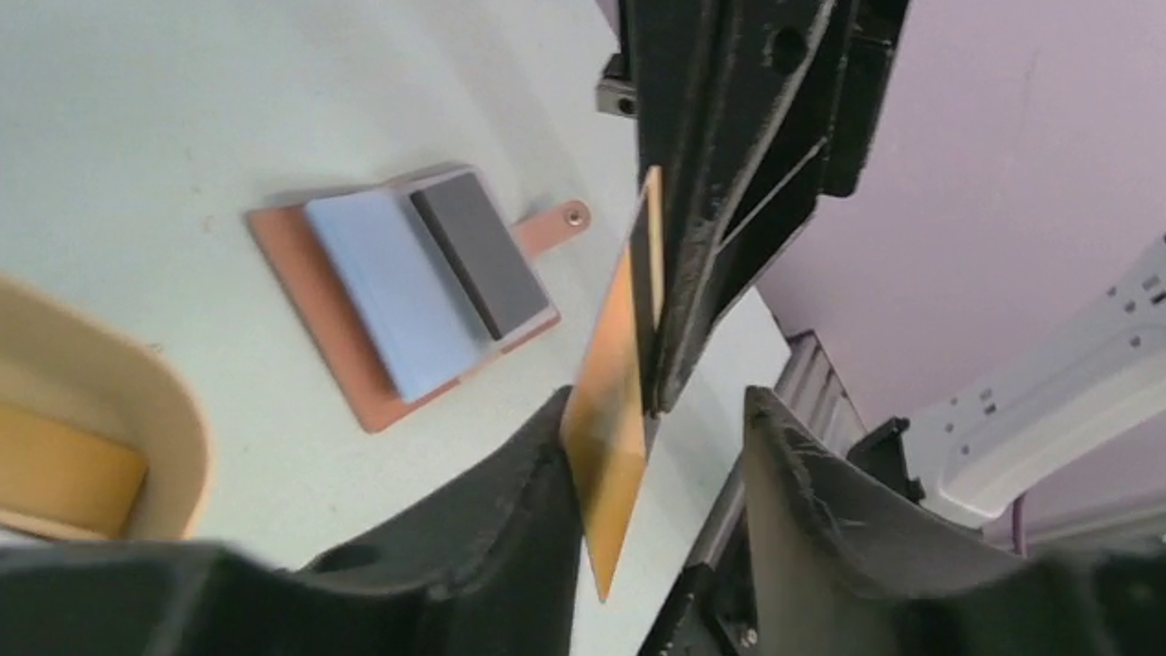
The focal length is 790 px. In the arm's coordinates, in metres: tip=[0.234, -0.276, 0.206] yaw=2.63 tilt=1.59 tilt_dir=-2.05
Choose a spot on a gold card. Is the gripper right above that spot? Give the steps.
Gold card: pixel (606, 424)
Where the gripper would land: (630, 415)
Error right in the picture ≈ -0.009 m
Error up in the picture ≈ -0.008 m
Picture right, in the arm's axes = (cos(yaw), sin(yaw)) = (cos(2.63), sin(2.63)) = (-0.872, 0.490)
Picture up, in the arm's axes = (-sin(yaw), cos(yaw)) = (-0.490, -0.872)
Move = error right × picture right + error up × picture up = -0.009 × (-0.872, 0.490) + (-0.008) × (-0.490, -0.872) = (0.012, 0.003) m
Goal = tip + move = (0.234, -0.276) + (0.012, 0.003) = (0.246, -0.273) m
Length of the move = √(0.012² + 0.003²) = 0.012 m
Lined up (within 0.02 m)? 0.012 < 0.02, so yes
